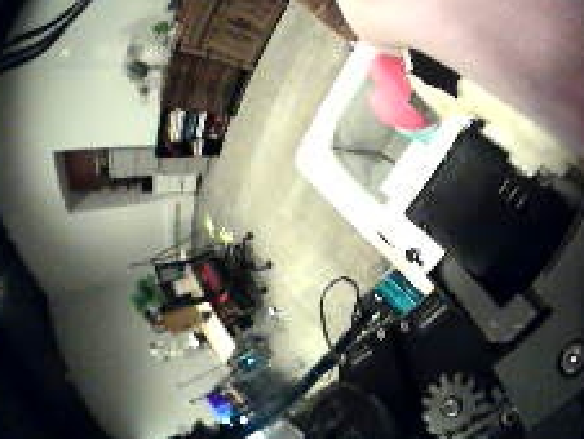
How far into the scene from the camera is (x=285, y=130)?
1499mm

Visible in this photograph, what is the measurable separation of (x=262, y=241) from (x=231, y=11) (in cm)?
218.9

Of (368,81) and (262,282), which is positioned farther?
(262,282)

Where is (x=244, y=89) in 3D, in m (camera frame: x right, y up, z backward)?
(-0.575, 1.363, -1.811)

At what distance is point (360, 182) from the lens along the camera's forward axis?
0.182 metres

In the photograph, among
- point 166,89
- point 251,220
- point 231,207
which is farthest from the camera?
point 231,207

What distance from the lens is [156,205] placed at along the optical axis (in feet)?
9.095

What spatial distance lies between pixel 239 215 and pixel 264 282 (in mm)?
813

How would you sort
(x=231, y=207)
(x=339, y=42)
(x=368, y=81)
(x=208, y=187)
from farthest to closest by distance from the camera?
(x=208, y=187), (x=231, y=207), (x=339, y=42), (x=368, y=81)

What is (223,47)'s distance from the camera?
1.297 m

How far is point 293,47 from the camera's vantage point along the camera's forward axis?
1.246 metres

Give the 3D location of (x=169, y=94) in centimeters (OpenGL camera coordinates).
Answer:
(-121.0, 107.2, -144.9)

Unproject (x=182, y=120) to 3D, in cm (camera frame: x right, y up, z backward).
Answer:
(-121.1, 97.5, -179.2)

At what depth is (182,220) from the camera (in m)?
3.310

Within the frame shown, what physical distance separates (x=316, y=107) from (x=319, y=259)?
3.801ft

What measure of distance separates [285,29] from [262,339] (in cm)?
372.1

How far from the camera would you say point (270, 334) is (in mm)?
2490

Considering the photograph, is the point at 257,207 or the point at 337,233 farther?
the point at 257,207

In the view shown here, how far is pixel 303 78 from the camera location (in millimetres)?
1246

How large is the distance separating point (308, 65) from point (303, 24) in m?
0.455

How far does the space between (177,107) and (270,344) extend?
306.6 cm

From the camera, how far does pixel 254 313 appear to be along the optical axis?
2.635m
